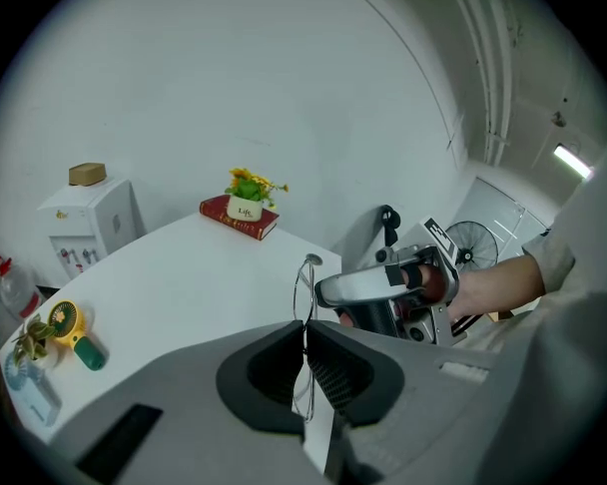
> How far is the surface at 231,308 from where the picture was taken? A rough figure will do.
29 centimetres from the camera.
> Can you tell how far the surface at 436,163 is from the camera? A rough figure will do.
137 centimetres.
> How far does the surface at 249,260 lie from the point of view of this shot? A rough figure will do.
43 centimetres, roughly.
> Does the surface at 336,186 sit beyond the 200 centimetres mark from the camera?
no
